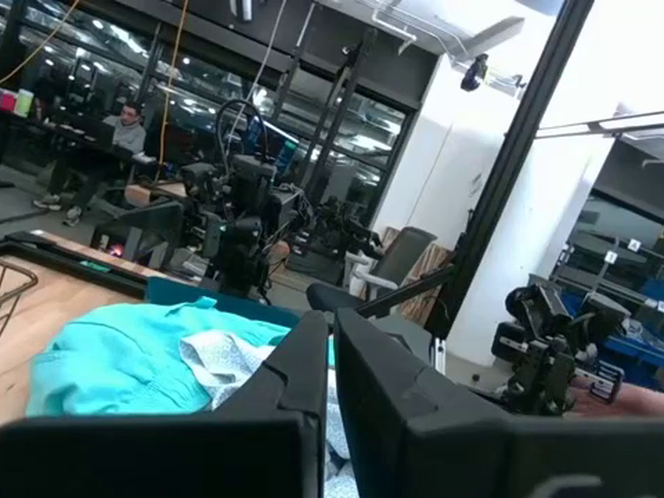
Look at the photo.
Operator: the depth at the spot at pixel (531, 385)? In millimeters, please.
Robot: 887 millimeters.
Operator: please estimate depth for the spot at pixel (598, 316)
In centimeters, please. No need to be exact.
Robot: 84 centimeters.
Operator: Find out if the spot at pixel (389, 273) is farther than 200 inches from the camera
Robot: No.
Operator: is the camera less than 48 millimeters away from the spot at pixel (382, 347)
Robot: No.
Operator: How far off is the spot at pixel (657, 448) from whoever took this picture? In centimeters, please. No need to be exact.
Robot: 4 centimeters.
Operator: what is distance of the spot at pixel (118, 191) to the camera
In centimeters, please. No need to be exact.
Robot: 424 centimeters.
